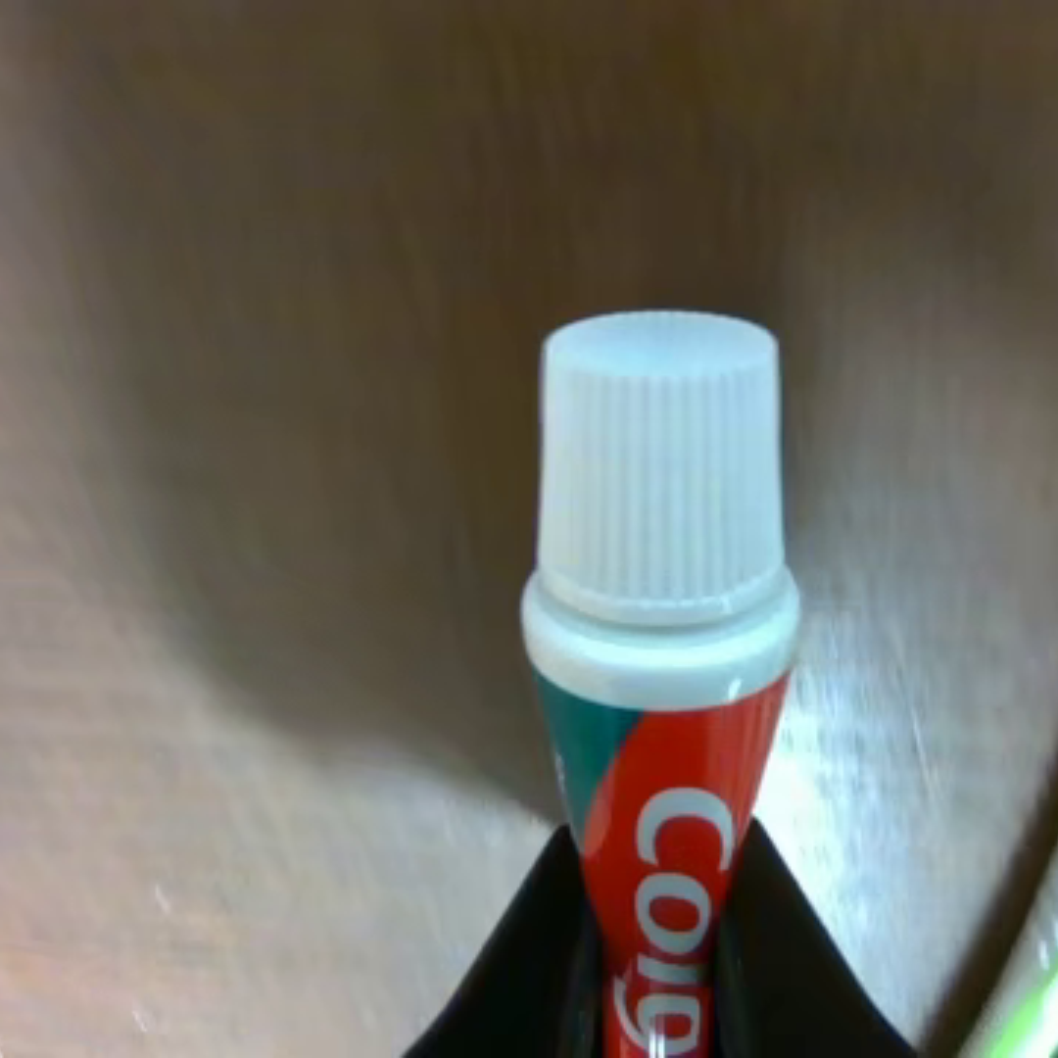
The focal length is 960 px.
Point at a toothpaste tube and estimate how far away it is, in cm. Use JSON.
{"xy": [662, 606], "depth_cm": 6.5}
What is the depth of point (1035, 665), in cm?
9.3
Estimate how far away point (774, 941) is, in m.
0.067
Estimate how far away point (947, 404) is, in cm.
8.0
